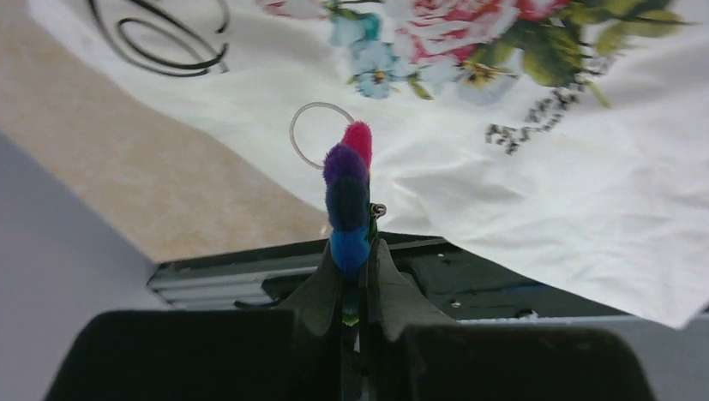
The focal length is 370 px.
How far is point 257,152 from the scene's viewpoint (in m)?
0.281

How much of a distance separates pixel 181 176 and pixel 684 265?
43.2 cm

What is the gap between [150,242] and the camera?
1.546 ft

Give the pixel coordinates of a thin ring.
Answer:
(320, 135)

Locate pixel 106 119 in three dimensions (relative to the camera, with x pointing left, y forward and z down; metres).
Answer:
(0.224, 0.335, -0.073)

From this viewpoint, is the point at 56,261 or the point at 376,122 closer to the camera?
the point at 376,122

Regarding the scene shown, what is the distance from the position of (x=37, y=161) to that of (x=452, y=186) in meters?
0.447

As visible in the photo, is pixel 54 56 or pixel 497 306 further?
pixel 497 306

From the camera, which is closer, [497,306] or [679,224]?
[679,224]

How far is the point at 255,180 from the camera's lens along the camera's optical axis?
0.350m

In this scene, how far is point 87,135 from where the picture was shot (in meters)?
0.356

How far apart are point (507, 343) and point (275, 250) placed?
1.325 ft

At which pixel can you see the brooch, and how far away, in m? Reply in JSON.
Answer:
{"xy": [347, 199], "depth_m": 0.112}

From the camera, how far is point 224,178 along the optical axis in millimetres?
357

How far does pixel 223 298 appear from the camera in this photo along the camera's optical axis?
0.529 meters

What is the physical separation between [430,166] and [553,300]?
205 mm

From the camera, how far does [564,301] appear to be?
36.3 cm

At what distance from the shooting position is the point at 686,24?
0.535 feet

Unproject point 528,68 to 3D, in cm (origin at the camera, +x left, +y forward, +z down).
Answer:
(-9.7, 20.4, -7.4)
